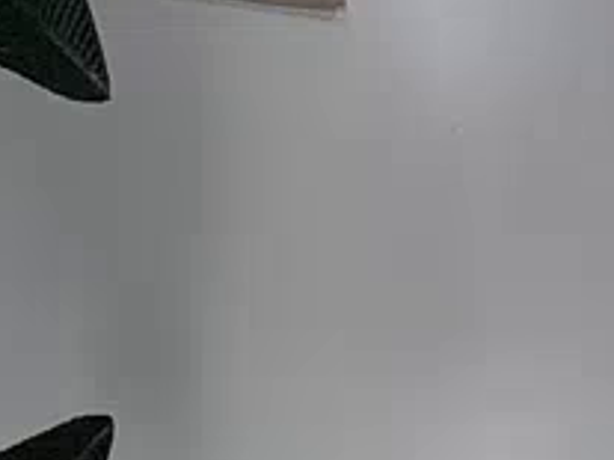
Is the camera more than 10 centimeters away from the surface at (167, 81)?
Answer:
Yes.
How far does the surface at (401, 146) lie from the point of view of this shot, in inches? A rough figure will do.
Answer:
13 inches.
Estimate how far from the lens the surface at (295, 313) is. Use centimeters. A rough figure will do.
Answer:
28 centimeters.
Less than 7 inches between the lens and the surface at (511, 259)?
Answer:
No.
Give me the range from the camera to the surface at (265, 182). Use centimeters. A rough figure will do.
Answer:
29 centimeters.
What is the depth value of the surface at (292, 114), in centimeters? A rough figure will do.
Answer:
30 centimeters.
